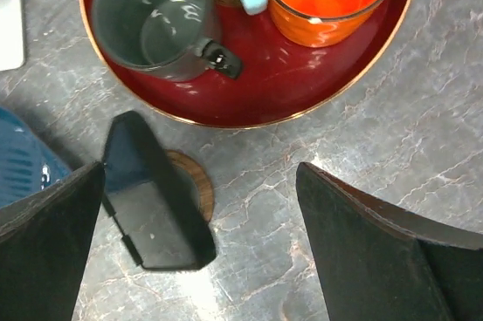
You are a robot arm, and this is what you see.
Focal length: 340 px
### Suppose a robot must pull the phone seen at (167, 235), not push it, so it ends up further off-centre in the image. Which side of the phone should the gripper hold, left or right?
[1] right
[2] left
[2] left

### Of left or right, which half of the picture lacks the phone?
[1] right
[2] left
[1] right

